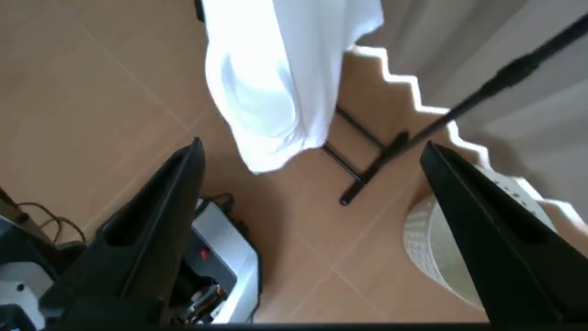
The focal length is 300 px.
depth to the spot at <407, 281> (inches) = 46.3
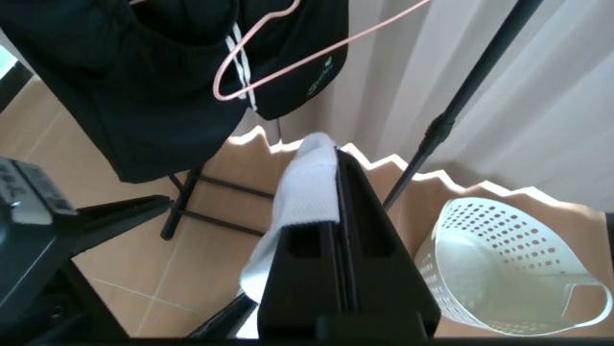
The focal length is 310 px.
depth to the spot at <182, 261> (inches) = 48.2
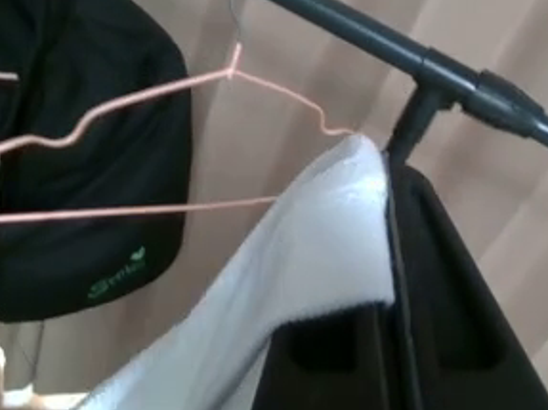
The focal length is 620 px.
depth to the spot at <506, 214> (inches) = 34.4
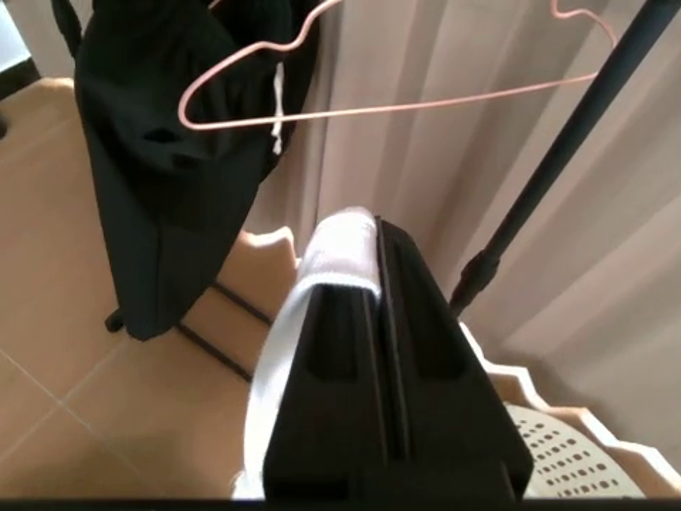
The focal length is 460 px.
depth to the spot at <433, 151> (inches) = 38.6
